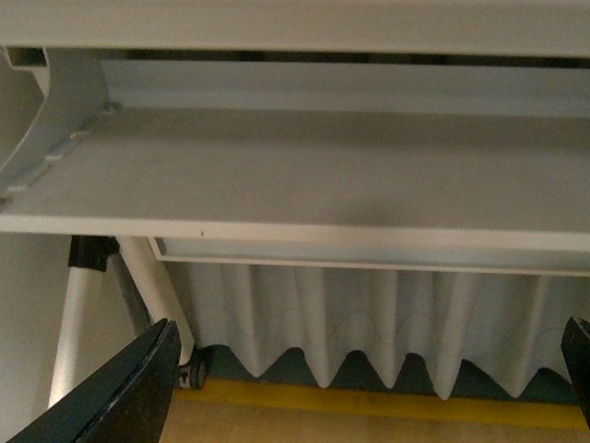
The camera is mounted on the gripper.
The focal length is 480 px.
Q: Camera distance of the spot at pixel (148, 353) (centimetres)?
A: 8.7 cm
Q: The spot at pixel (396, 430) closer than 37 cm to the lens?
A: No
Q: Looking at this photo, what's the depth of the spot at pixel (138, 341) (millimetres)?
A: 89 mm
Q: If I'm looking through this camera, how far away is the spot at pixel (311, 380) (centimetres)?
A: 76.4 cm
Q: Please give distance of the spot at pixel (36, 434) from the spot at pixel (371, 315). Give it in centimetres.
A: 71.5 cm
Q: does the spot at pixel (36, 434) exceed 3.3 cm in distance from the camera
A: Yes
